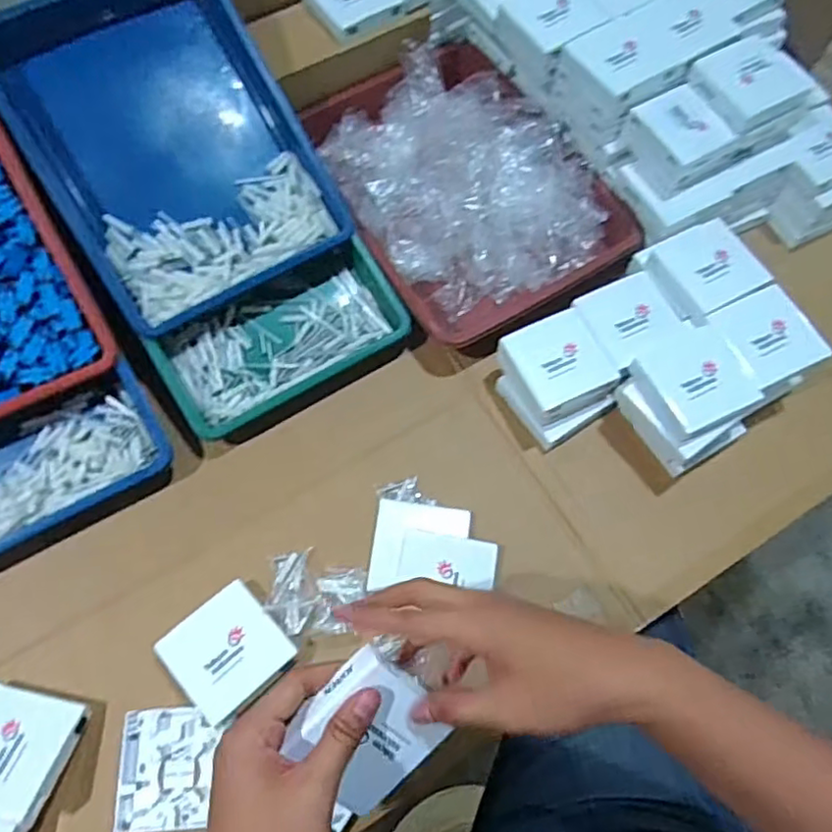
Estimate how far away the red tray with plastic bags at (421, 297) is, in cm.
71.3
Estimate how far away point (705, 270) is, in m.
0.610
